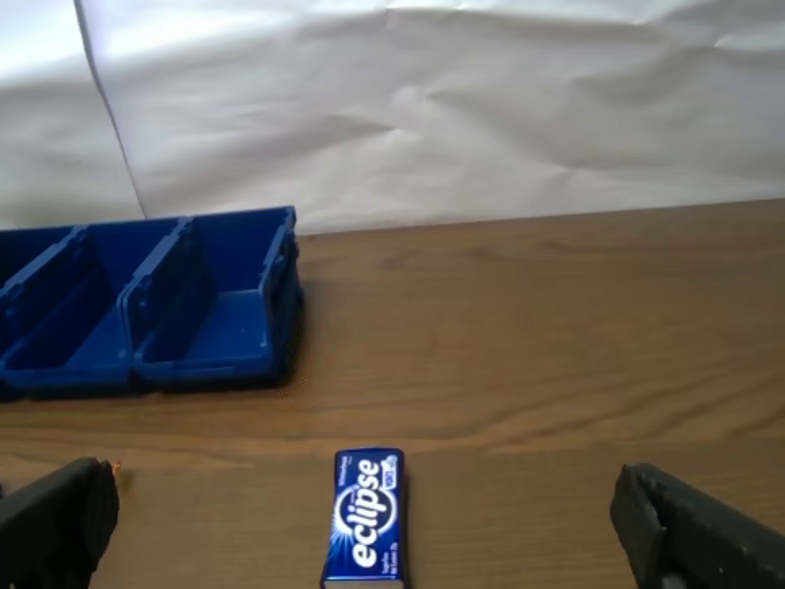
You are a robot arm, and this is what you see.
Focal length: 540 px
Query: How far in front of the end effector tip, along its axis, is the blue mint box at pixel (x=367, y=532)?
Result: 99 millimetres.
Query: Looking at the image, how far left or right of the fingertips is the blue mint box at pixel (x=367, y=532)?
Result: 3 millimetres left.
